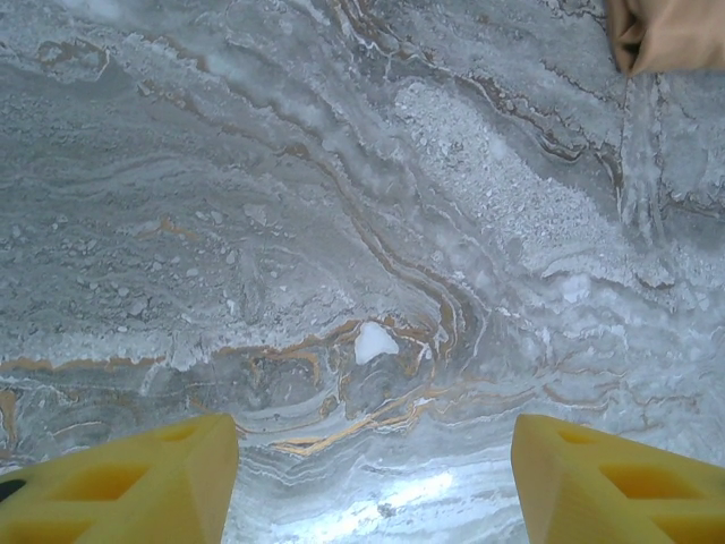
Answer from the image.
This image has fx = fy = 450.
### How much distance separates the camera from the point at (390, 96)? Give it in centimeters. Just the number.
21.5

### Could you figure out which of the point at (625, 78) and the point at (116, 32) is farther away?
point at (625, 78)

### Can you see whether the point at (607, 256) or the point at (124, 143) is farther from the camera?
point at (607, 256)

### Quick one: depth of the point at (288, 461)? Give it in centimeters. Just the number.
17.8

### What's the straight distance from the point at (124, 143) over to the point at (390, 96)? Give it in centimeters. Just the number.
11.9

